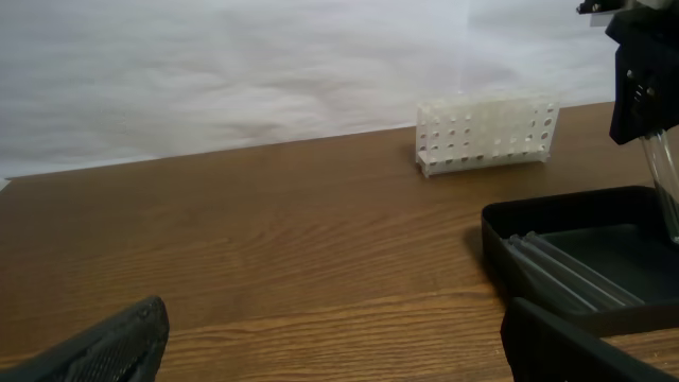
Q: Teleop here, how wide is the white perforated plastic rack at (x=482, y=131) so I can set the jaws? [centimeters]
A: I'd put it at 9.7cm.
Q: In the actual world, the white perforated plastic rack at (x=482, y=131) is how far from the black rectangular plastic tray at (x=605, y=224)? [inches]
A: Looks like 6.8in.
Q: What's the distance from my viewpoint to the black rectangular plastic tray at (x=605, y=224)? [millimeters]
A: It's roughly 352mm from the lens.
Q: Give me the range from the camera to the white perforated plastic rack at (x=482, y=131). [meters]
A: It's about 0.451m away.
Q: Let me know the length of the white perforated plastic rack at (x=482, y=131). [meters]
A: Probably 0.185m.
